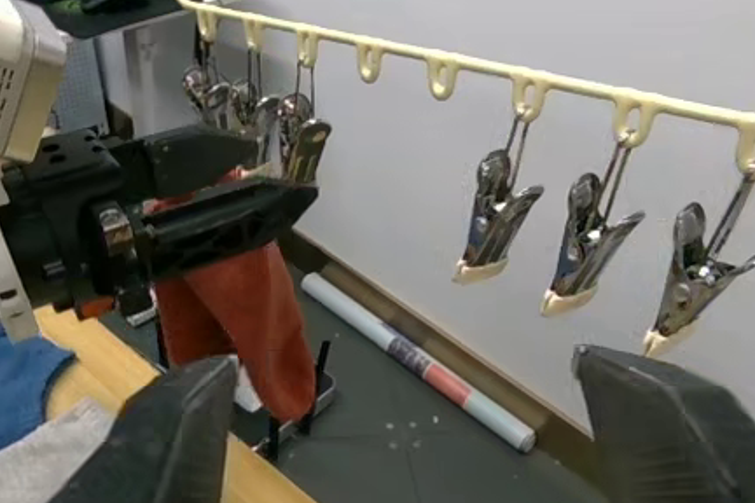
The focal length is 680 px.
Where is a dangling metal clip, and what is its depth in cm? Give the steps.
Location: (498, 213)
Opposite edges: (475, 195), (530, 207)
Size in the image = sqrt((530 - 475)^2 + (207 - 195)^2) = 56 px
Real size ≈ 2.1 cm
Depth = focal length * real size / size in the image = 680 * 2.1 / 56 = 25.5 cm
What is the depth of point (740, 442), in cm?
7.2
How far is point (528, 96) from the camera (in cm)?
21.9
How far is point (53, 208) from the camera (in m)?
0.23
